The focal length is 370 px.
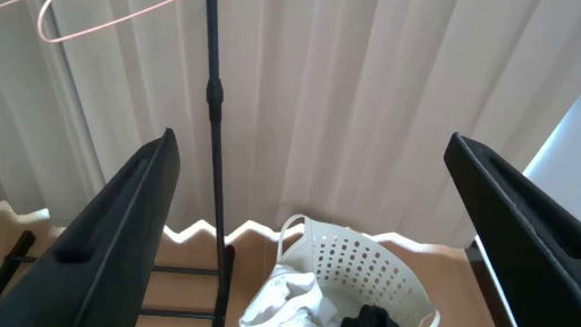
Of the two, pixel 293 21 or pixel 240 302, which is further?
pixel 240 302

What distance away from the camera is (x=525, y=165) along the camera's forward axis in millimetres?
1228

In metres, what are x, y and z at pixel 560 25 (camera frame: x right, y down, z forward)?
(0.675, -0.346, 0.922)

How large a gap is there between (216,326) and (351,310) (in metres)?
0.463

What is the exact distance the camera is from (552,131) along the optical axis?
112.6 cm

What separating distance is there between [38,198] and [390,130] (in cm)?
131.3

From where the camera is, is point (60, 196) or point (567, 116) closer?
point (567, 116)

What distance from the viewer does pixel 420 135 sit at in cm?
118.0

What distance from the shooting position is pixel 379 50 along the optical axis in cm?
97.9

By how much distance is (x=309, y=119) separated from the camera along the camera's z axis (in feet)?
3.757

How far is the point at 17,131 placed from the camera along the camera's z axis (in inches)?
44.50

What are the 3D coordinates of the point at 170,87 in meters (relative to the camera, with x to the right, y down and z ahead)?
(-0.351, -0.221, 1.080)

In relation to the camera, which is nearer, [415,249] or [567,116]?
[567,116]

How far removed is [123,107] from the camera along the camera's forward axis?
1.121 m

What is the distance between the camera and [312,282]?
1.001m

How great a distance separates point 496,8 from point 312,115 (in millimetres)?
547

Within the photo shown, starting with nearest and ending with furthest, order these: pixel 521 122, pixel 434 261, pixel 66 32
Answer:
pixel 66 32 → pixel 521 122 → pixel 434 261

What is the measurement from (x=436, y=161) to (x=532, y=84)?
1.181 ft

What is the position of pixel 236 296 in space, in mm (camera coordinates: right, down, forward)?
(-190, 473, 1303)

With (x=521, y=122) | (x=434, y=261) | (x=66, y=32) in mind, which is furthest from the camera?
(x=434, y=261)

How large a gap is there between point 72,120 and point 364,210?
3.484 feet

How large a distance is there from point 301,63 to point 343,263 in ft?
2.227

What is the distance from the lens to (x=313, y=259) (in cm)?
123.6
